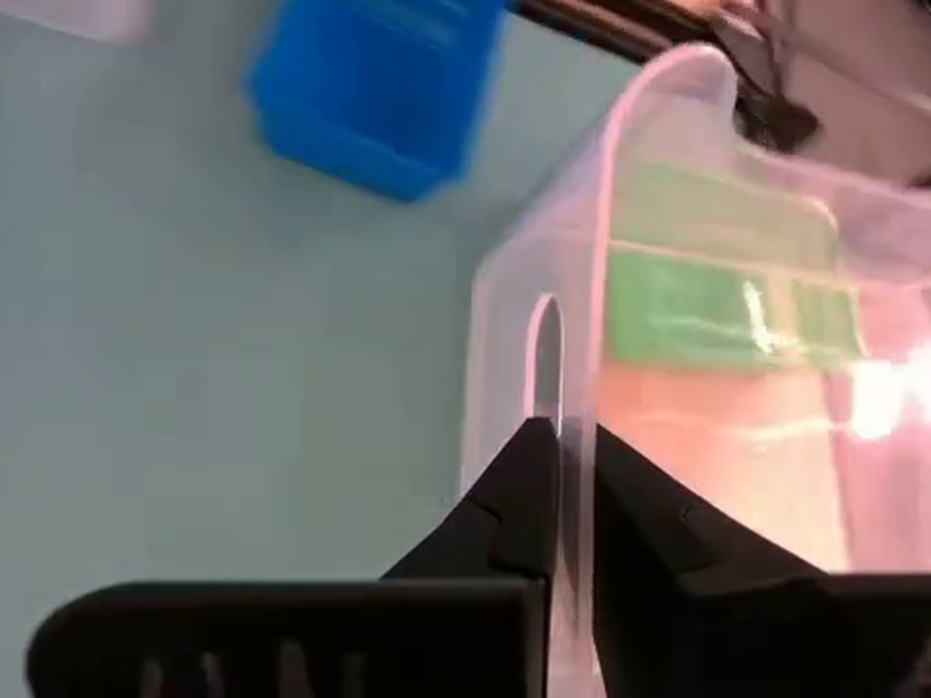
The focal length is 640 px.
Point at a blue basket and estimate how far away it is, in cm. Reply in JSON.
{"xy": [369, 80], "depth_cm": 37.6}
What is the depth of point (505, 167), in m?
0.406
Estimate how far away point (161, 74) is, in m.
0.324
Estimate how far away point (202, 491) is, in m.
0.279
